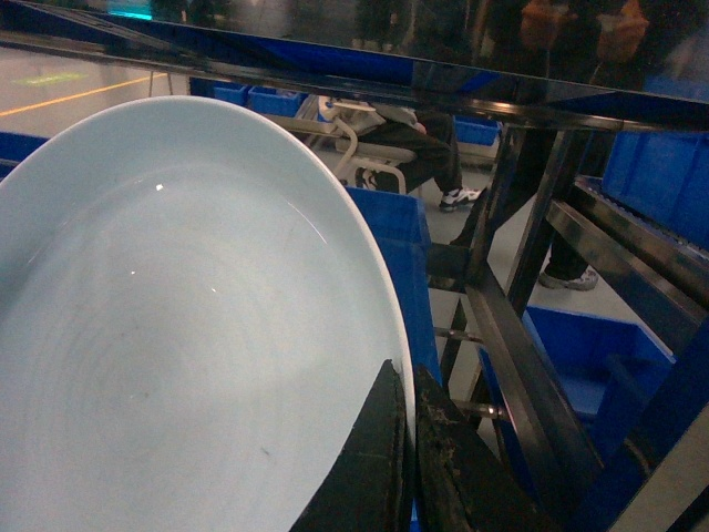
- Between pixel <576, 208> and pixel <70, 348>, which is at greater depth? Answer in JSON.
- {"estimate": "pixel <576, 208>"}
- Checking: how far is the pale blue tray at pixel <167, 334> from my camera right now? Give it in inches. Answer in JSON.
- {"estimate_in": 5}
- Which is further into the scene, pixel <201, 194> or pixel <640, 470>? Answer in JSON.
- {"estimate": "pixel <640, 470>"}
- Is pixel <302, 203> less than 3 inches out from the lens? Answer in JSON.
- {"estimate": false}
